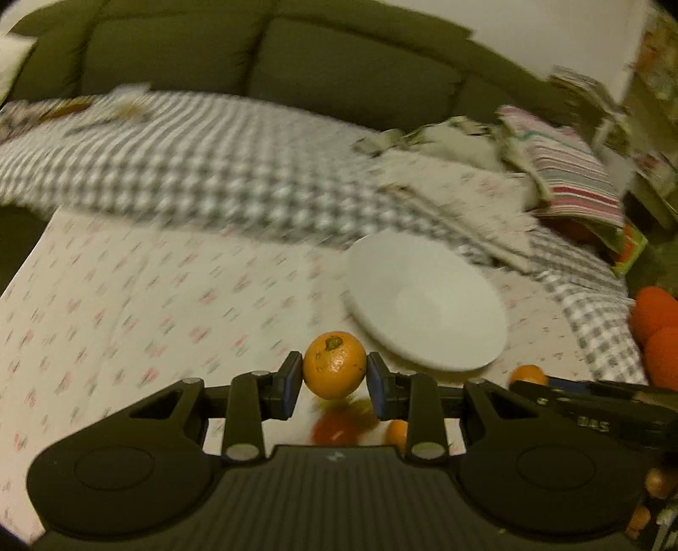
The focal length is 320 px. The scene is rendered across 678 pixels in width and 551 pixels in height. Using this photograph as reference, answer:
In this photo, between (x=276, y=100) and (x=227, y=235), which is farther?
(x=276, y=100)

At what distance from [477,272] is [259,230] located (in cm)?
29.8

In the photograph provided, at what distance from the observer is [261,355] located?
11.03 inches

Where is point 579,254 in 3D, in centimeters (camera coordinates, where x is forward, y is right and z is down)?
(58.4, 58.2, -7.3)

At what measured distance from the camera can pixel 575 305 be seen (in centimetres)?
41.2

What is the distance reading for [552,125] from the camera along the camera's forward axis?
0.82m

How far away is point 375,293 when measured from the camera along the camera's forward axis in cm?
35.6

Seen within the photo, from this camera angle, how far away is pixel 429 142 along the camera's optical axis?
67.3 centimetres

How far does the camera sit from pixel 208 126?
48.9 cm

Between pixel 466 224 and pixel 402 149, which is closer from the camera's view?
pixel 466 224

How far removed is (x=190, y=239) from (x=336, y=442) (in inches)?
11.52

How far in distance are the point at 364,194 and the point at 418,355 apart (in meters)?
0.26

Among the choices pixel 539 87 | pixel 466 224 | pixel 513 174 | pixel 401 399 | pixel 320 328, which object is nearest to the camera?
pixel 401 399

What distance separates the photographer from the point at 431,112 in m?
0.76

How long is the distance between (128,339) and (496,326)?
1.319 feet

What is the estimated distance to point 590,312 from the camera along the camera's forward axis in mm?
396

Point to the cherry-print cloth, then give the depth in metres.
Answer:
(147, 321), 0.269 metres

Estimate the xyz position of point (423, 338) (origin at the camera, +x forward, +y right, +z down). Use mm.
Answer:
(336, 98, 59)
